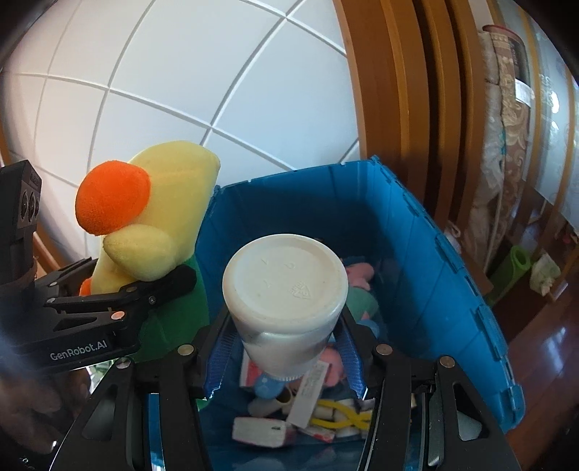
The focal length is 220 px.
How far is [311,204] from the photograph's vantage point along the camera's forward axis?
56.1 centimetres

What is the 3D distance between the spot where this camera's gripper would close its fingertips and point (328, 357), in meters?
0.326

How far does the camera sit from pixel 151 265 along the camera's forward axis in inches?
4.06

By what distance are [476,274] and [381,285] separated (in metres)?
0.606

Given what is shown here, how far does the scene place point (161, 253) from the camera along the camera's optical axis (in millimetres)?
105

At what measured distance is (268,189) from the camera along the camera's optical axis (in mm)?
541

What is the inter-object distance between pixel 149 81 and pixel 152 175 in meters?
0.671

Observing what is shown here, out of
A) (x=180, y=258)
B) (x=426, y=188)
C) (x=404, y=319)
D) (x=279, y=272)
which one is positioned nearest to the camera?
(x=279, y=272)

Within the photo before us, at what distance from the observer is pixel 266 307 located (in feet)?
0.276

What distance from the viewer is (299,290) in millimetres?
89

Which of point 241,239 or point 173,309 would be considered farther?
point 241,239

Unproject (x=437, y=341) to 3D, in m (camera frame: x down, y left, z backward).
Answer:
(0.132, -0.215, -0.241)

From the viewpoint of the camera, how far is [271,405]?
0.348 metres

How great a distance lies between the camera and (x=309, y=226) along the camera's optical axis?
0.601 m

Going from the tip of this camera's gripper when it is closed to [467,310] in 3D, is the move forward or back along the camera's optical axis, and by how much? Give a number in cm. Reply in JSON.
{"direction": "forward", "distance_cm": 5.2}

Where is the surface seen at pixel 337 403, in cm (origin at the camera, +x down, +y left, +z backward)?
(28.6, -9.5, -33.0)

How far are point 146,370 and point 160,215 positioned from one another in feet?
0.260

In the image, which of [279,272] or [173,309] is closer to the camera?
[279,272]

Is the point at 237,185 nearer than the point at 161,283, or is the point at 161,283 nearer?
the point at 161,283

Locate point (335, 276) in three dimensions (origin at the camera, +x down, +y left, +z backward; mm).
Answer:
(12, -21, -93)

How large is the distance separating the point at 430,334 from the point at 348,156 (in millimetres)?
611

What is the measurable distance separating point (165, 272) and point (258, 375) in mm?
337

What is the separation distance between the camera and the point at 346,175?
51.2 centimetres

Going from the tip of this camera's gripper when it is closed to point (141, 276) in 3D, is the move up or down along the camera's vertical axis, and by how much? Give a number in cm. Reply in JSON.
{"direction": "up", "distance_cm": 2.1}

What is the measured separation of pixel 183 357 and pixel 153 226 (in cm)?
7.0

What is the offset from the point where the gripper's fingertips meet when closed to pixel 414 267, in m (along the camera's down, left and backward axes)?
(-0.005, -0.210, -0.193)

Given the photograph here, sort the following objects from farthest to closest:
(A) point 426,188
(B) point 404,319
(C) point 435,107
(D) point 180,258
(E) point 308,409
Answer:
(A) point 426,188 > (C) point 435,107 > (B) point 404,319 > (E) point 308,409 > (D) point 180,258
